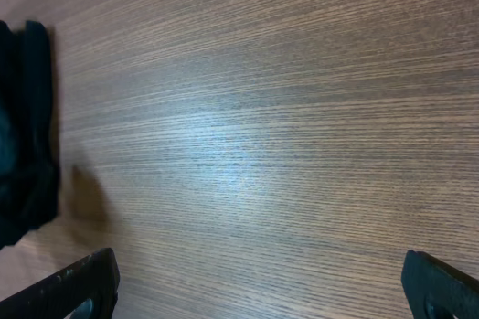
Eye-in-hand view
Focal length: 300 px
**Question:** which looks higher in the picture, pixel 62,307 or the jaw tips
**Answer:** the jaw tips

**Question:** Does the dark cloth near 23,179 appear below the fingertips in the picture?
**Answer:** no

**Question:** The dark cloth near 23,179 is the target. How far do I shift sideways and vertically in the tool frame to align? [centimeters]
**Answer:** 25.3 centimeters left / 7.7 centimeters down

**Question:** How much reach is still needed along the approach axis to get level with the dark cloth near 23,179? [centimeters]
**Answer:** 19.2 centimeters

